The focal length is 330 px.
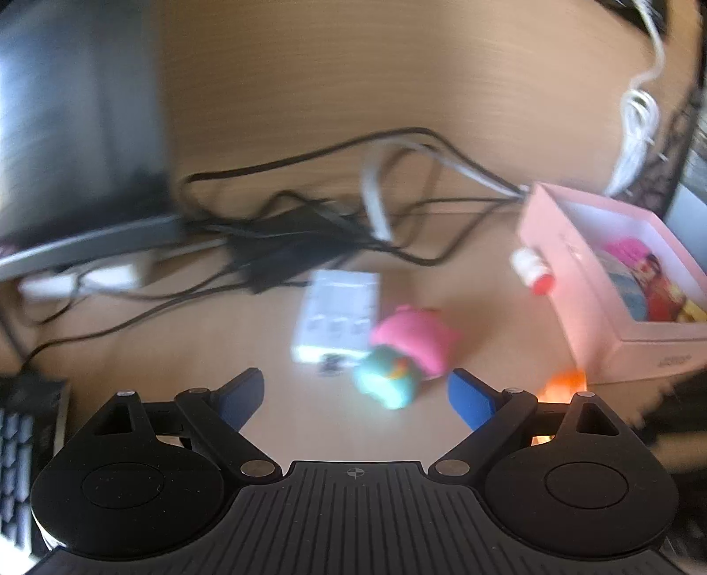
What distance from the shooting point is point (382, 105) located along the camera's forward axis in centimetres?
26.5

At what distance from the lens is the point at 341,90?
250 millimetres

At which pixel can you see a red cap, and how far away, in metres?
(543,285), 0.244 metres

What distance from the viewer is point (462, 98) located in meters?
0.265

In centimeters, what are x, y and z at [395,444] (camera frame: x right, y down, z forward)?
(1.8, 7.7, 15.7)

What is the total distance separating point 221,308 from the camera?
0.222 metres

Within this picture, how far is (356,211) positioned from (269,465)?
0.224 m

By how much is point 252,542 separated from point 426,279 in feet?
0.752

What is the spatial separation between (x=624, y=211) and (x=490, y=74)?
21.9cm

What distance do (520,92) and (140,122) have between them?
33.1 cm

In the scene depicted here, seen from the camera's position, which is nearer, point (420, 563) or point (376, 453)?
point (420, 563)

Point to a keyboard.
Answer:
(18, 456)

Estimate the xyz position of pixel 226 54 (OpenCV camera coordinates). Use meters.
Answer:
(-0.113, -0.202, 0.207)

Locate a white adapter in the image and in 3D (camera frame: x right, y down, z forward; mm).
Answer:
[338,314], at (-13, 12, 197)

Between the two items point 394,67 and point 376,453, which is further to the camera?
point 394,67

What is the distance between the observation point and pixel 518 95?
10.39 inches

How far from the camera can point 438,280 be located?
9.91 inches

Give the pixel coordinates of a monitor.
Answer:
(75, 133)

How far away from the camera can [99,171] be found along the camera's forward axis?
0.133 meters

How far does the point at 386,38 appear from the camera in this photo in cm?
22.1
